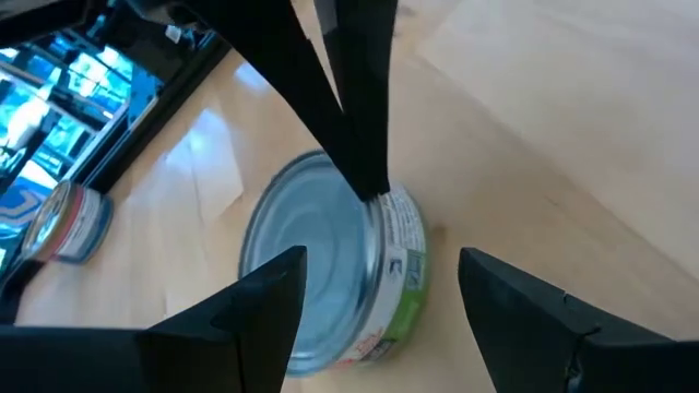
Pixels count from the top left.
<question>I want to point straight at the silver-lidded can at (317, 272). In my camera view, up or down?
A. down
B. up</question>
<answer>A</answer>
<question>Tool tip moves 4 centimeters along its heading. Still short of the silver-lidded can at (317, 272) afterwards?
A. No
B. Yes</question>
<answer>A</answer>
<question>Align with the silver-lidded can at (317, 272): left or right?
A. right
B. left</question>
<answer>B</answer>
